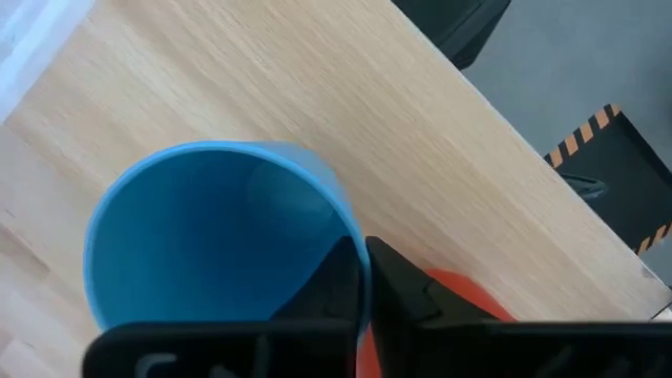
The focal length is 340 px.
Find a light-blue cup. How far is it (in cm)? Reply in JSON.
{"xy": [223, 218], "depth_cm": 15.5}
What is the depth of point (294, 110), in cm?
18.9
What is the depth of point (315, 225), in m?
0.176
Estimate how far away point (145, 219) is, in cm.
10.9
